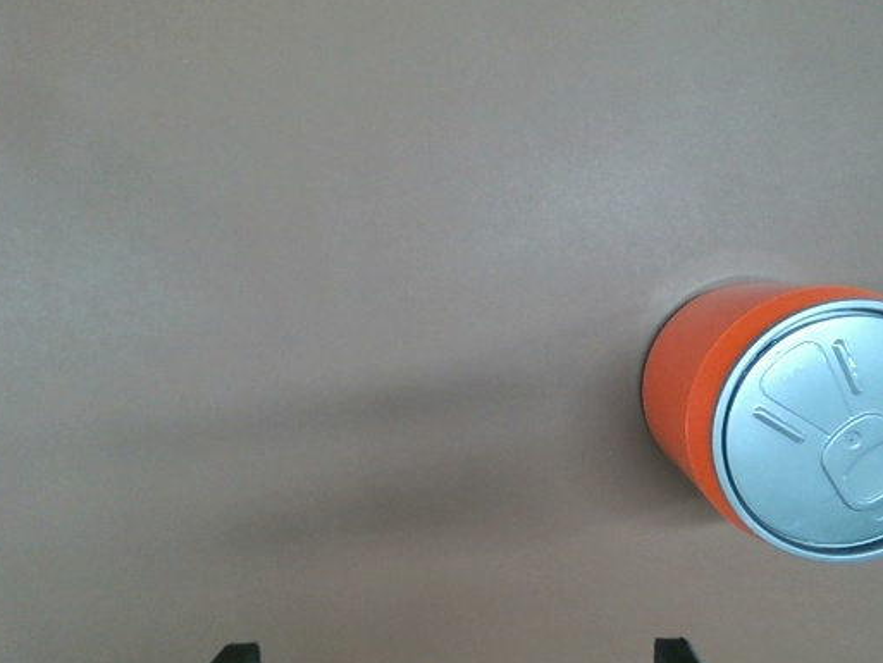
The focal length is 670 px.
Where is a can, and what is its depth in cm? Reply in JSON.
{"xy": [818, 408], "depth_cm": 40.8}
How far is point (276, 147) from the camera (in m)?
0.573
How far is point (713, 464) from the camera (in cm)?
42.1
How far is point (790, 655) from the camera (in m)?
0.645
